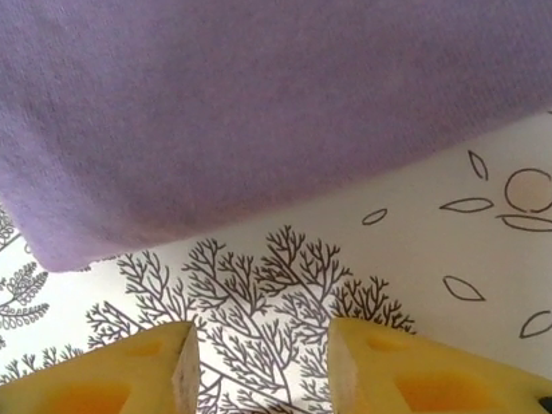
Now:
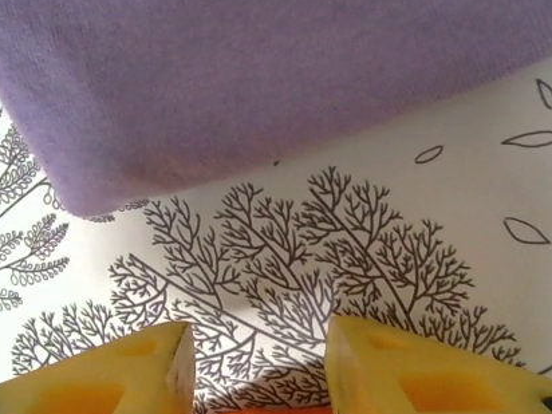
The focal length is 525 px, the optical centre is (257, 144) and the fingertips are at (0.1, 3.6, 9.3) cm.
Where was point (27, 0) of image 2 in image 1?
[3, 79]
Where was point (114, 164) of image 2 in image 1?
[83, 228]
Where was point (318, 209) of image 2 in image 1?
[276, 264]
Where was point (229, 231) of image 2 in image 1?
[196, 282]
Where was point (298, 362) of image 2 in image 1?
[260, 406]
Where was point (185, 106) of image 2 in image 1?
[147, 177]
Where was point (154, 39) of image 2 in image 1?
[120, 114]
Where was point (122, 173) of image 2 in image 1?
[91, 236]
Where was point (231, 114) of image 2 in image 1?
[188, 184]
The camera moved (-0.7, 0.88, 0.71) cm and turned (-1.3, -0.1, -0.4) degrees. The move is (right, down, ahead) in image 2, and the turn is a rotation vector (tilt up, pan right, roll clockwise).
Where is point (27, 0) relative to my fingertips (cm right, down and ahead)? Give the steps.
Same point in image 1: (3, 79)
Lens distortion: small
With the camera's turn undone = (3, 79) rotated by (1.3, 0.1, 0.4) degrees = (4, 65)
Disparity in y = 65 - 0 = 65 px
Pixels from centre = 65 - 144 = -79 px
Depth = (focal length * move down - pixels from centre * move ahead) / disparity = (525 * 0.88 - (-79) * 0.71) / 65 = (462 - (-56.09)) / 65 = 518.09 / 65 = 8.0 cm
Right of the camera = (x - centre x) * depth / focal length = (27 - 257) * 8.0 / 525 = -3.5 cm
Down from the camera = (y - centre y) * depth / focal length = (0 - 144) * 8.0 / 525 = -2.2 cm
From the fingertips = (right, down, depth) - fingertips = (-3.5, -2.2, 8.0) - (0.1, 3.6, 9.3) = (-3.6, -5.8, -1.3) cm
Is that point where the fingertips would close? no
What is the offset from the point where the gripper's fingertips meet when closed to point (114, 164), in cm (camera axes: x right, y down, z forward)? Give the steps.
Same point in image 1: (83, 228)
Lens distortion: small
With the camera's turn undone = (83, 228) rotated by (1.3, 0.1, 0.4) degrees = (84, 215)
Disparity in y = 215 - 164 = 51 px
Pixels from centre = 215 - 144 = 71 px
Depth = (focal length * move down - pixels from centre * move ahead) / disparity = (525 * 0.88 - 71 * 0.71) / 51 = (462 - 50.41) / 51 = 411.59 / 51 = 8.1 cm
Right of the camera = (x - centre x) * depth / focal length = (114 - 257) * 8.1 / 525 = -2.2 cm
Down from the camera = (y - centre y) * depth / focal length = (164 - 144) * 8.1 / 525 = 0.3 cm
From the fingertips = (right, down, depth) - fingertips = (-2.2, 0.3, 8.1) - (0.1, 3.6, 9.3) = (-2.3, -3.3, -1.2) cm
Is that point where the fingertips would close? no
